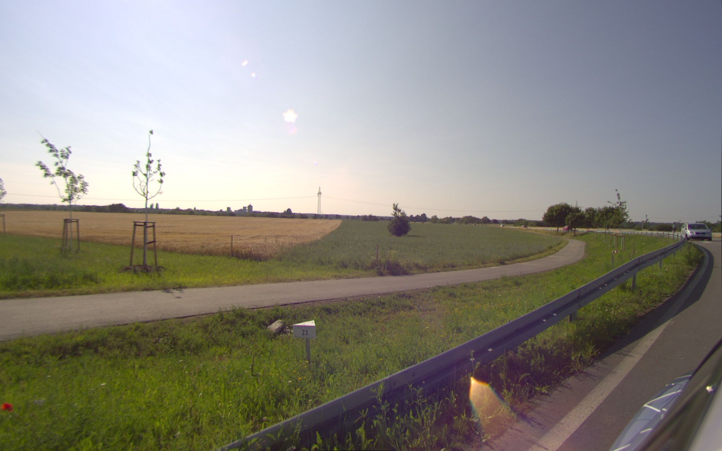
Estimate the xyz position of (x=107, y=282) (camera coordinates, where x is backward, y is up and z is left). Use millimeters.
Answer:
(-10414, -1636, 6942)

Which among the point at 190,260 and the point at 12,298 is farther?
the point at 190,260

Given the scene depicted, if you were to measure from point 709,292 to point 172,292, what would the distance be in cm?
1227

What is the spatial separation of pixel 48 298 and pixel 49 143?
15660mm

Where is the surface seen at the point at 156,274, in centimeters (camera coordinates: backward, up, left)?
(-1277, -176, 684)

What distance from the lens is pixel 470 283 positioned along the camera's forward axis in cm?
1351

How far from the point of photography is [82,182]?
20.7 meters

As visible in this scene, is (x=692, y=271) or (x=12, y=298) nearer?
(x=12, y=298)

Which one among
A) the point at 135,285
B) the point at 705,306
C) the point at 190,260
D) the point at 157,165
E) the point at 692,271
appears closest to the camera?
the point at 705,306

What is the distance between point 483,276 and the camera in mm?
17289

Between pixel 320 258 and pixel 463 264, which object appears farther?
pixel 463 264

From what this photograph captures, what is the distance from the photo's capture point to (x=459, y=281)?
14.6 m

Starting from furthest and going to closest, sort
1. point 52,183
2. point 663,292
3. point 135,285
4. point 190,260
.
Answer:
point 52,183, point 190,260, point 135,285, point 663,292

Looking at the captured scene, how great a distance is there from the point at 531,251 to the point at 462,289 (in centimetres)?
2756

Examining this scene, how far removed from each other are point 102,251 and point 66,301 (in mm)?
14434

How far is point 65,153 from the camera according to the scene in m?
19.6

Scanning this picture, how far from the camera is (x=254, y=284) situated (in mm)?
11559

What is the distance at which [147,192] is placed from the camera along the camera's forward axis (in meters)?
14.2

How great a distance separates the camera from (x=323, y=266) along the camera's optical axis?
16687mm

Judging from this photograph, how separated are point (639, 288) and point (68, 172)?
79.1 ft

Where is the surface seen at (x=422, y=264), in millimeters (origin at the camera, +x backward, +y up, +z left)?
(-19736, -2211, -3524)

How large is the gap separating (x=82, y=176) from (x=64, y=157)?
4.44 feet

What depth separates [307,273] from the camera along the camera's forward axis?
14753mm
